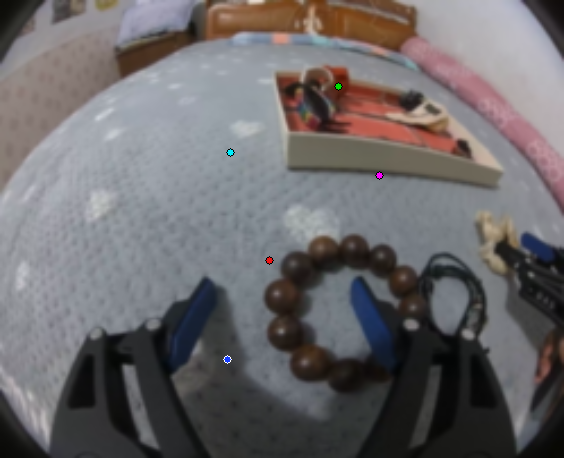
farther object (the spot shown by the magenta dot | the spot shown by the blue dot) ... The spot shown by the magenta dot
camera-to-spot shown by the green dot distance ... 0.27 meters
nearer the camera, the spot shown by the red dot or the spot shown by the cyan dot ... The spot shown by the red dot
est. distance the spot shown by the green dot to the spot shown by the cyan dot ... 0.21 meters
